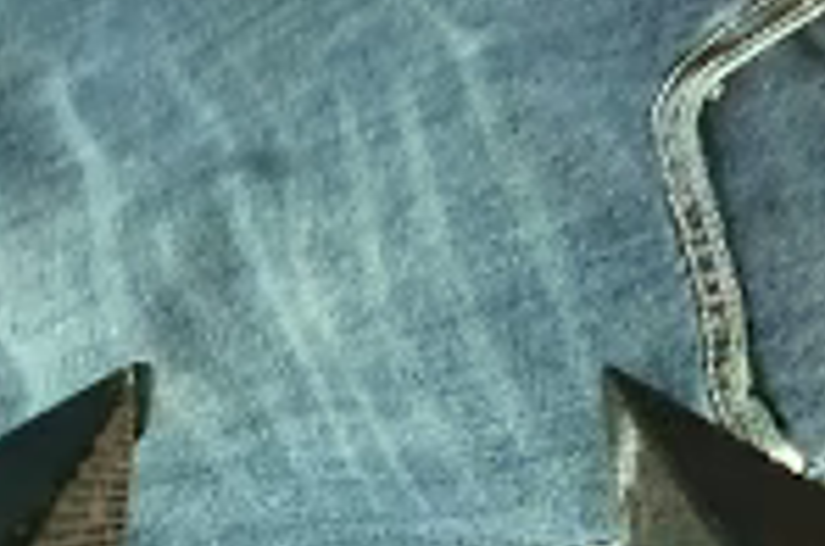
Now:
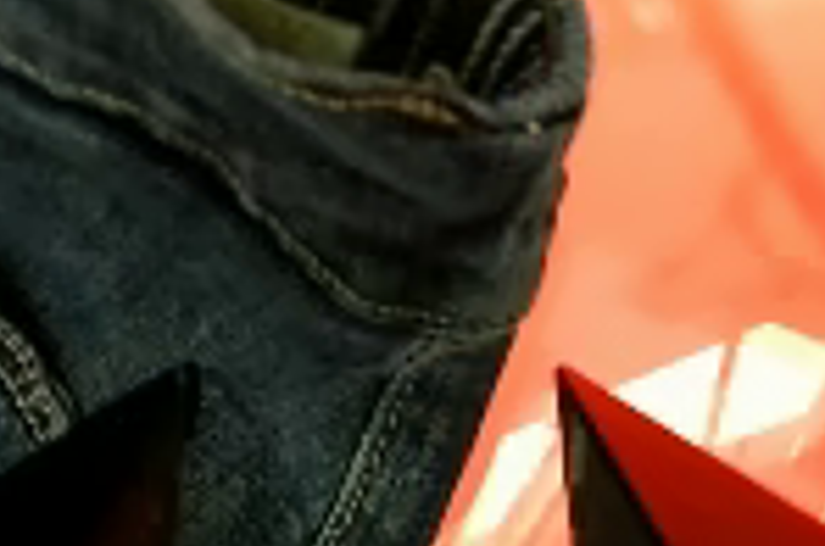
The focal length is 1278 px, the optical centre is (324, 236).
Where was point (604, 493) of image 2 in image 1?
on the gripper
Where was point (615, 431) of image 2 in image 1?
on the gripper
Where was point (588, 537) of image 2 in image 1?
on the gripper
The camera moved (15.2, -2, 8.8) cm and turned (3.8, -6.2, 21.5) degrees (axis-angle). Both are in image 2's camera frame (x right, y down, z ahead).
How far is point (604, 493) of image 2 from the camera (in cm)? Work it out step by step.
Match in image 1: it moves with the camera, so can't triangulate
Depth by eye ≈ 14.2 cm
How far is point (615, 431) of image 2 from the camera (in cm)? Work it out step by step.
Match in image 1: it moves with the camera, so can't triangulate
Depth by eye ≈ 14.3 cm
